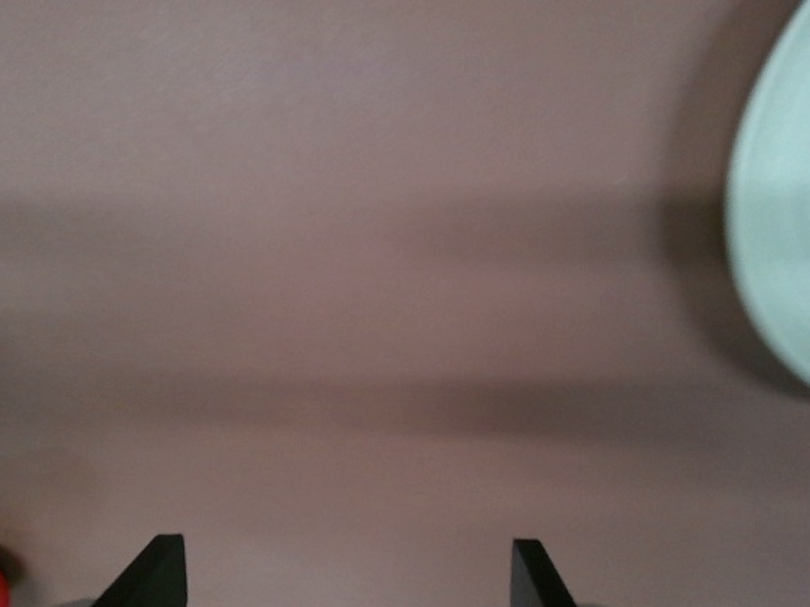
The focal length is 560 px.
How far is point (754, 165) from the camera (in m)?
0.226
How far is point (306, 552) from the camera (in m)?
0.343
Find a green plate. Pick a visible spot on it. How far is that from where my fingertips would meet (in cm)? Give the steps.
Where the fingertips would meet: pixel (353, 551), depth ~ 16.4 cm
Green plate: pixel (787, 176), depth ~ 22.9 cm
Ahead = object depth - fingertip depth = 22.9 - 16.4 = 6.5 cm
Right of the fingertips ~ 17.6 cm
Down from the fingertips ~ -13.1 cm
Straight-line distance = sqrt(ahead**2 + right**2 + down**2) = sqrt(6.5**2 + 17.6**2 + (-13.1)**2) = 22.9 cm
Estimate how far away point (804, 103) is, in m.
0.219
